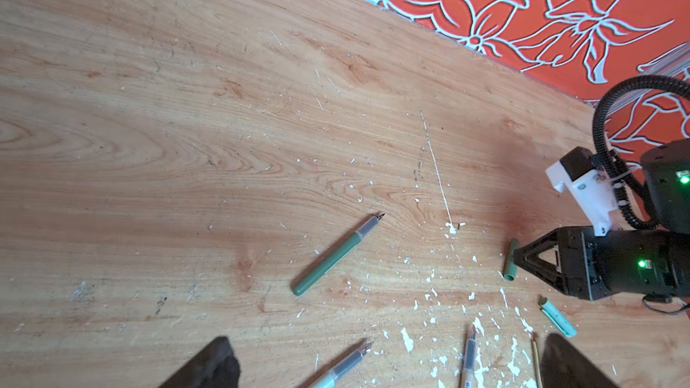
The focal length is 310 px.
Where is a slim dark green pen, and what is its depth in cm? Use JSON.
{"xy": [353, 240], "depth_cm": 31.8}
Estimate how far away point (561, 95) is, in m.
0.74
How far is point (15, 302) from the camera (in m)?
0.20
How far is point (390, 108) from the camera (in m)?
0.44
